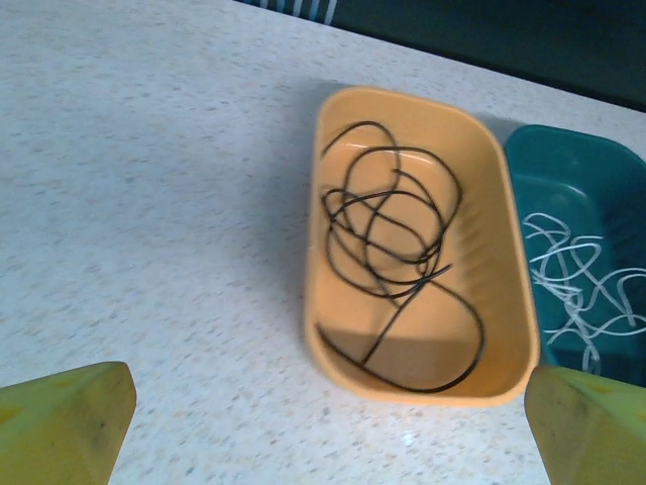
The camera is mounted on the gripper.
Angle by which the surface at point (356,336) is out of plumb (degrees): 89
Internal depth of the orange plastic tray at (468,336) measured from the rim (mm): 63
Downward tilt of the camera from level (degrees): 62
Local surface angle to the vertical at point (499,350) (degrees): 6
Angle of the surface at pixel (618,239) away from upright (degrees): 8
